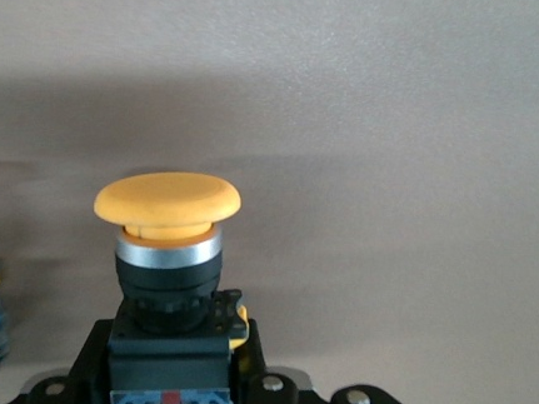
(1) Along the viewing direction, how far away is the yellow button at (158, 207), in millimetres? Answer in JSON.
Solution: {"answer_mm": 129}
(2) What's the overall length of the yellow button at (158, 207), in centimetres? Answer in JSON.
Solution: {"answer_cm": 4.0}
